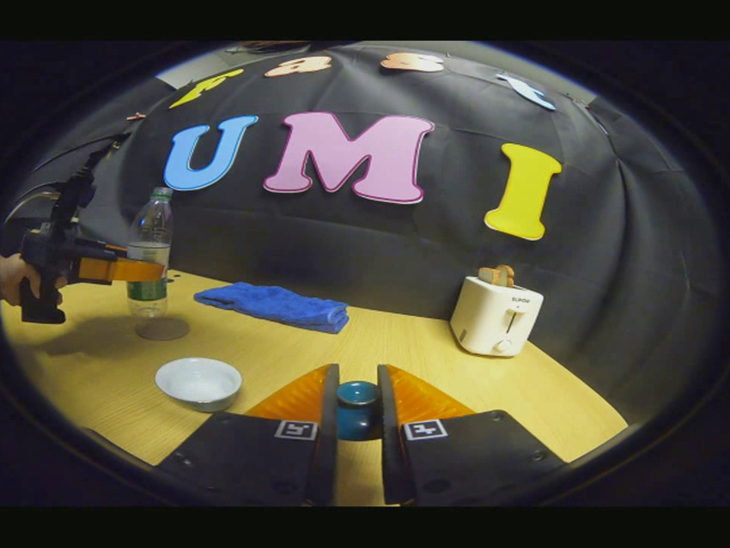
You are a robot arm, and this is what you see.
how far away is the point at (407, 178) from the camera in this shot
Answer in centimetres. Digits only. 56.4
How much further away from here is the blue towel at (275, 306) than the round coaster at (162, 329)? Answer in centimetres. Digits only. 22.7
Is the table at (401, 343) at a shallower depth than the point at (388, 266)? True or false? True
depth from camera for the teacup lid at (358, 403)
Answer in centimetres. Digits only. 10.4
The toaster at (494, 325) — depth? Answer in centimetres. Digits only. 39.0
